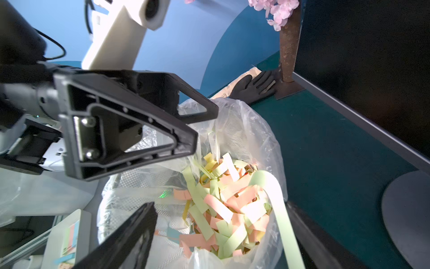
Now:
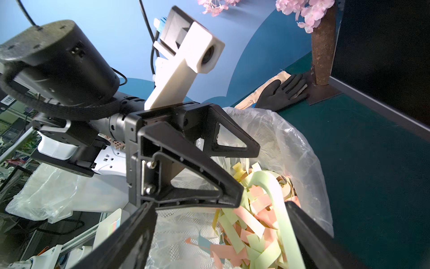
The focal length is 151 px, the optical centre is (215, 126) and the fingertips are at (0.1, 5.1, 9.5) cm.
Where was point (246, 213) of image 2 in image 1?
[216, 201]
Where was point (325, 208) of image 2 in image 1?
[282, 185]
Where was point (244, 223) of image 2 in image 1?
[214, 211]
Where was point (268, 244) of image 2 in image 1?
[236, 228]
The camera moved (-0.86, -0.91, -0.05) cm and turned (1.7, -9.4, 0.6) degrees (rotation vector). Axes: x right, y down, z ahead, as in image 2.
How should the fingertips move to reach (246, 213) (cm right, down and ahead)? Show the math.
Same point in image 1: (216, 201)
Lens distortion: small
With the camera's turn undone = (216, 201) rotated by (-1.7, 9.4, -0.6) degrees = (242, 208)
Parallax in y = 208 − 213 = -5 px, too small to triangulate
Depth by eye ≈ 30.5 cm
Right of the camera ≈ 6.3 cm
Down from the camera ≈ 16.6 cm
Offset = (right, down, depth) − fingertips = (6.3, 16.6, 30.5) − (0.1, 5.1, 9.5) = (6.2, 11.5, 21.0) cm
Between the fingers? no
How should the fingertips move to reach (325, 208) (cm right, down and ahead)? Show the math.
Same point in image 1: (282, 185)
Lens distortion: small, but non-square pixels can throw off triangulation
Depth by eye ≈ 13.3 cm
Right of the camera ≈ 9.7 cm
Down from the camera ≈ 6.8 cm
Offset = (right, down, depth) − fingertips = (9.7, 6.8, 13.3) − (0.1, 5.1, 9.5) = (9.6, 1.7, 3.8) cm
Between the fingers? no
